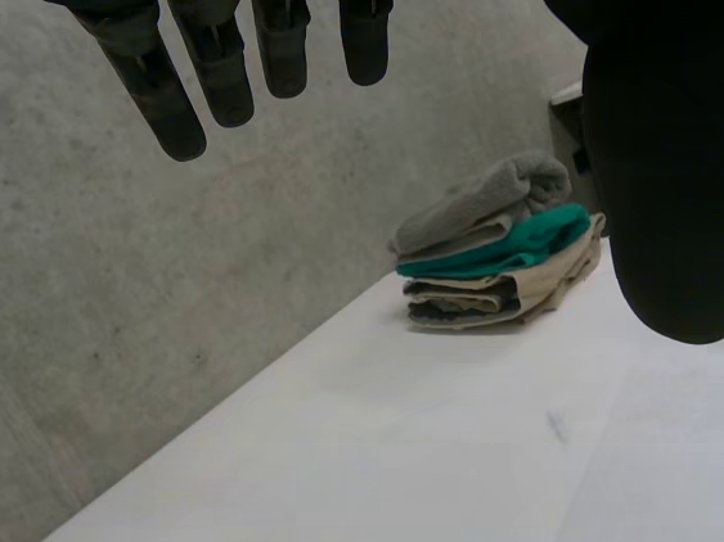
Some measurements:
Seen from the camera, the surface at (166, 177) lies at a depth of 726 mm.
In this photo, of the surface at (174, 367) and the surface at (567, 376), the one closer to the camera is the surface at (567, 376).
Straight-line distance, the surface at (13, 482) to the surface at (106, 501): 99 mm.
